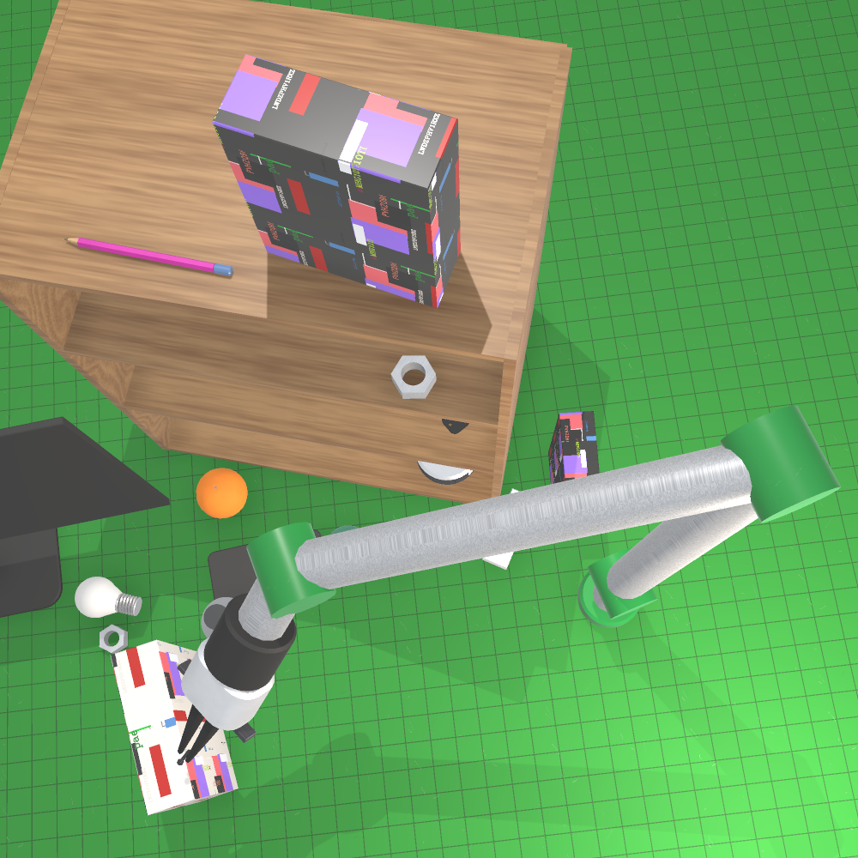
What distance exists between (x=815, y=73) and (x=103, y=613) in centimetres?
129.7

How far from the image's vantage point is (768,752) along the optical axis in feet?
4.212

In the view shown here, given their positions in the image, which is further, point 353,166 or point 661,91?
point 661,91

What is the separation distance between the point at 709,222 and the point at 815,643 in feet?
1.999

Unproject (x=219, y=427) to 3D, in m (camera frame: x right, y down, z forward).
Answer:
(-0.292, -0.002, 1.423)

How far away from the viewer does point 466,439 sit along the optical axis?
1.206m

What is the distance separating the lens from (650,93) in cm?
155.8

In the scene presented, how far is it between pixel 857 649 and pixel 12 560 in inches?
44.08

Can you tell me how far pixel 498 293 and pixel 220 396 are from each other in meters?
0.501

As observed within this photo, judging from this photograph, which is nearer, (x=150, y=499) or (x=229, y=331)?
(x=229, y=331)

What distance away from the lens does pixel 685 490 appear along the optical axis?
0.753m

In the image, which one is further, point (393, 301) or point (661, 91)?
point (661, 91)

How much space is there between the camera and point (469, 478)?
1.388 m

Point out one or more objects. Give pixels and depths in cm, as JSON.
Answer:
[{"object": "bulb", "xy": [104, 599], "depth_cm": 132.4}, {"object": "nut", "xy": [408, 365], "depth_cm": 101.9}]

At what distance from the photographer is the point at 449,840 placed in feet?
4.163

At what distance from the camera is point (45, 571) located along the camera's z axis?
54.11 inches

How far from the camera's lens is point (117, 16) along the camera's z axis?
93.8 cm

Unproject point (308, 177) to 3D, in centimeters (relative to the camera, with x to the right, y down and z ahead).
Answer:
(-8.3, -17.3, 70.4)
